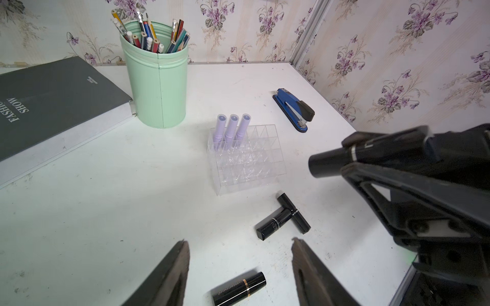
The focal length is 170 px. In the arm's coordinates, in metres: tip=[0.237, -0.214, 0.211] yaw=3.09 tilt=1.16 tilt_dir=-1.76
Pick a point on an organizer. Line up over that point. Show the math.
Organizer: pixel (247, 163)
Spot straight below the gripper: (197, 276)
Offset right in the image ≈ 0.079 m
Offset up in the image ≈ 0.201 m
Image right, in the arm's axes = (cos(yaw), sin(yaw)) = (cos(3.09), sin(3.09)) = (-0.999, 0.052)
Image up, in the arm's axes = (-sin(yaw), cos(yaw)) = (-0.052, -0.999)
Move = offset right * image right + offset up * image up = 0.079 * (-0.999, 0.052) + 0.201 * (-0.052, -0.999) = (-0.089, -0.197) m
New position = tip + move = (0.237, -0.214) + (-0.089, -0.197) = (0.148, -0.411) m
Length of the move = sqrt((-0.089)^2 + (-0.197)^2) = 0.216 m
Lined up already (within 0.02 m)? 0.216 >= 0.02, so no
